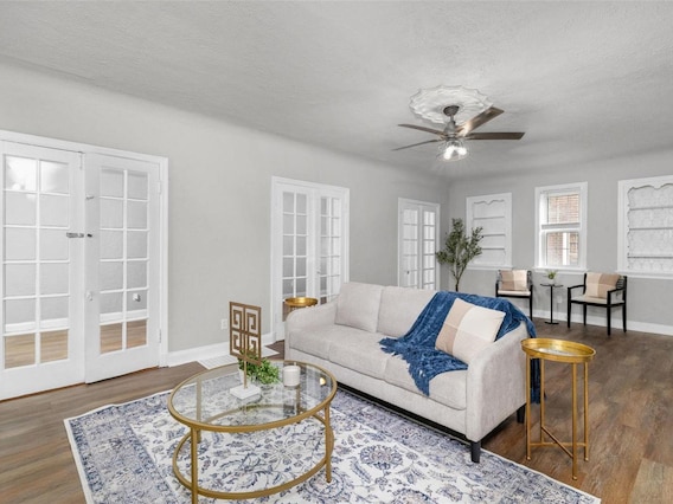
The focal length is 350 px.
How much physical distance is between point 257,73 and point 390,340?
98.2 inches

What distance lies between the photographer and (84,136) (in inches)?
127

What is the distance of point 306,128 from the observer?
429 centimetres

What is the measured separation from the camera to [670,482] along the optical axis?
6.18ft

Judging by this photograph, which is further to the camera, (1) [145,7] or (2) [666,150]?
(2) [666,150]

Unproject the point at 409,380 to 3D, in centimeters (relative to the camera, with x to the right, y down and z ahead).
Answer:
(49, 86, 236)

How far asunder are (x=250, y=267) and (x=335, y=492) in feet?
9.65

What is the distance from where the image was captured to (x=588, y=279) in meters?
5.59

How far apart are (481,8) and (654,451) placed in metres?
2.92

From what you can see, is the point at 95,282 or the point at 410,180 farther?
the point at 410,180

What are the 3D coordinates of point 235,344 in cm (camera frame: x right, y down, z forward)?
(-69, 63, 241)

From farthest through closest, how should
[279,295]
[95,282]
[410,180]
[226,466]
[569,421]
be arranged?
1. [410,180]
2. [279,295]
3. [95,282]
4. [569,421]
5. [226,466]

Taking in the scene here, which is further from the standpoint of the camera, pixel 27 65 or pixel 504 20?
pixel 27 65

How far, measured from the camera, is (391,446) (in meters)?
2.22

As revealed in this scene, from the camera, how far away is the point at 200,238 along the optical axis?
394 cm

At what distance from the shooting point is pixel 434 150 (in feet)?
17.5

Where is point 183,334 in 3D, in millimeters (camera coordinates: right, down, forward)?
(-1645, 883, 3816)

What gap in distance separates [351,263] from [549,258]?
3.69m

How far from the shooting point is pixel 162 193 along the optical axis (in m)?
3.65

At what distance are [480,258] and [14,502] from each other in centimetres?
720

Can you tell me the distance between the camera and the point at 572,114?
3.76 metres

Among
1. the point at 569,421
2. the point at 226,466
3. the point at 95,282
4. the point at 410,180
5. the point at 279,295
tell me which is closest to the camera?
the point at 226,466

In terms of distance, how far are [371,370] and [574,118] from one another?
3586 millimetres
